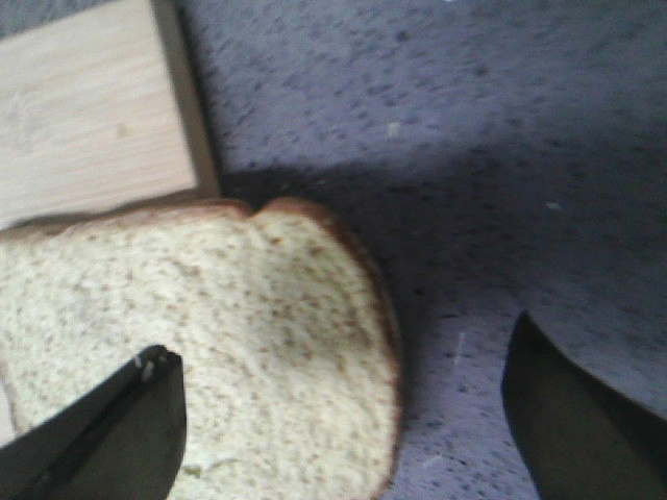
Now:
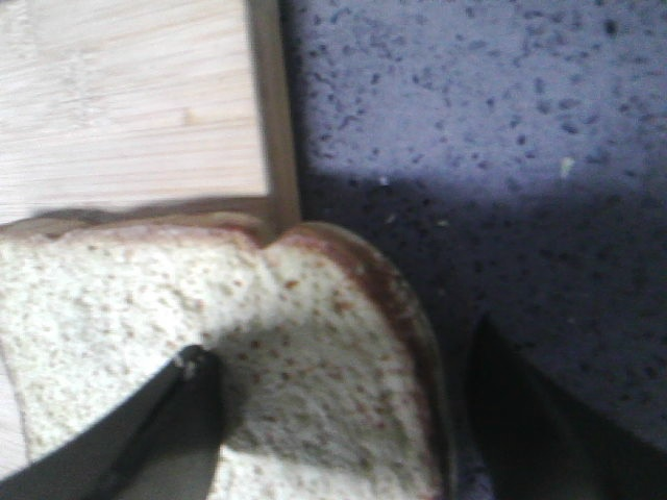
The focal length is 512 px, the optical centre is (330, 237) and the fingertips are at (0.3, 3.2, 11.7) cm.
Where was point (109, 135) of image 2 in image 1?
[53, 155]
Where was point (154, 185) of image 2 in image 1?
[97, 189]
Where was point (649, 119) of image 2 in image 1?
[434, 90]
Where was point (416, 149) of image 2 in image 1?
[294, 132]
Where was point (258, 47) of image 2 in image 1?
[174, 72]
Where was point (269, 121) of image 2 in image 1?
[189, 124]
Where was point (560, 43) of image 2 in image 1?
[374, 49]
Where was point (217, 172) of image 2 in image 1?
[150, 169]
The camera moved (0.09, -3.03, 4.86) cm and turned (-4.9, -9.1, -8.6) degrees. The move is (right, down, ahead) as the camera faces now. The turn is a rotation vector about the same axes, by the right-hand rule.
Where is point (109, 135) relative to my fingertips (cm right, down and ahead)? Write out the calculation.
Match in image 1: (53, 155)
Lens distortion: small
Without the rotation = (53, 155) rotated by (4.9, 9.1, 8.6) degrees = (163, 84)
Shift in x = 163 − 109 = 54 px
Pixels from centre = 163 − 330 = -167 px
Depth = (focal length × move right − pixels from centre × move ahead) ÷ shift = (512 × 0.09 − (-167) × 4.86) ÷ 54 = (46.08 − (-811.62)) ÷ 54 = 857.7 ÷ 54 = 15.9 cm
Right of the camera = (x − centre x) × depth ÷ focal length = (109 − 330) × 15.9 ÷ 512 = -6.9 cm
Down from the camera = (y − centre y) × depth ÷ focal length = (135 − 237) × 15.9 ÷ 512 = -3.2 cm
From the fingertips = (right, down, depth) − fingertips = (-6.9, -3.2, 15.9) − (0.3, 3.2, 11.7) = (-7.2, -6.4, 4.2) cm
Between the fingers? no
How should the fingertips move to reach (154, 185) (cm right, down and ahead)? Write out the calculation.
Match in image 1: (97, 189)
Lens distortion: small
Without the rotation = (97, 189) rotated by (4.9, 9.1, 8.6) degrees = (199, 121)
Shift in y = 121 − 185 = -64 px
Pixels from centre = 121 − 237 = -116 px
Depth = (focal length × move down − pixels from centre × move ahead) ÷ shift = (512 × (-3.03) − (-116) × 4.86) ÷ (-64) = (-1551.36 − (-563.76)) ÷ (-64) = -987.6 ÷ (-64) = 15.4 cm
Right of the camera = (x − centre x) × depth ÷ focal length = (154 − 330) × 15.4 ÷ 512 = -5.3 cm
Down from the camera = (y − centre y) × depth ÷ focal length = (185 − 237) × 15.4 ÷ 512 = -1.6 cm
From the fingertips = (right, down, depth) − fingertips = (-5.3, -1.6, 15.4) − (0.3, 3.2, 11.7) = (-5.6, -4.8, 3.7) cm
Between the fingers? no
